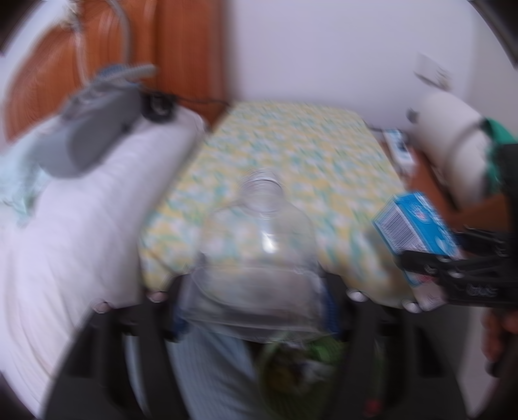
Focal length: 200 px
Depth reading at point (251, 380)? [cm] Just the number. 20.3
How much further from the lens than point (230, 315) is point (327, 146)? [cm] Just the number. 29.5
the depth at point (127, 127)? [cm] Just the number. 32.2
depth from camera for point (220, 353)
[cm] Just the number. 19.9
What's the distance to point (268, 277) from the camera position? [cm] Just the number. 7.6
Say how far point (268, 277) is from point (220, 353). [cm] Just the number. 20.1
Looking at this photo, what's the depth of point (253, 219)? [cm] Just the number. 9.3
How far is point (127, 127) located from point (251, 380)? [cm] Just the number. 49.7
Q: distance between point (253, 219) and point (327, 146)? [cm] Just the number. 33.6
